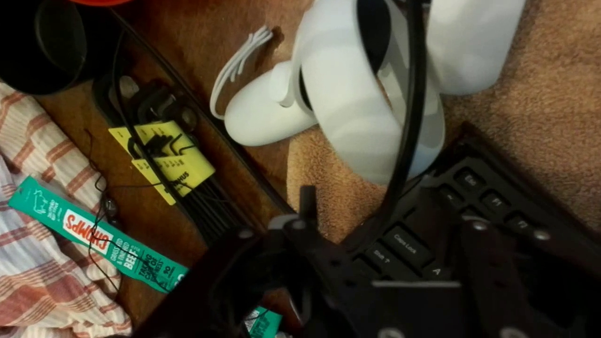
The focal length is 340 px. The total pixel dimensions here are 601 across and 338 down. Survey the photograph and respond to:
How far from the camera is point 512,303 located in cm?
7.9

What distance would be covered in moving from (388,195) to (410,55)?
2.19 inches

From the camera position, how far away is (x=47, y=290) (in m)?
0.292

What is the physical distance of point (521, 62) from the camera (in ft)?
0.610

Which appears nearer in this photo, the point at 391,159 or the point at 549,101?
the point at 391,159

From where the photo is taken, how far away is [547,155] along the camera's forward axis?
0.196m

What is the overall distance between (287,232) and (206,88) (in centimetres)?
15.9

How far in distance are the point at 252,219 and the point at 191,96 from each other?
102 millimetres

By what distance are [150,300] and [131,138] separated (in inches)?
6.77

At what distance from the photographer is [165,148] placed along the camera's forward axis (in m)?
0.244

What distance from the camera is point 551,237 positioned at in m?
0.115

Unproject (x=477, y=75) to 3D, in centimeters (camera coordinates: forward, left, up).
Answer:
(13.2, -6.7, 3.7)

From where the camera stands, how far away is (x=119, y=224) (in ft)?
0.995

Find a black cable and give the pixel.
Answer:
(417, 94)

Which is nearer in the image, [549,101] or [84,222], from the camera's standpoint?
[549,101]

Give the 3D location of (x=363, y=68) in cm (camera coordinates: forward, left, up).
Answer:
(12.7, -2.2, 3.8)

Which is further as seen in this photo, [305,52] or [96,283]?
[96,283]

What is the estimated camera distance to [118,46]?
0.233m
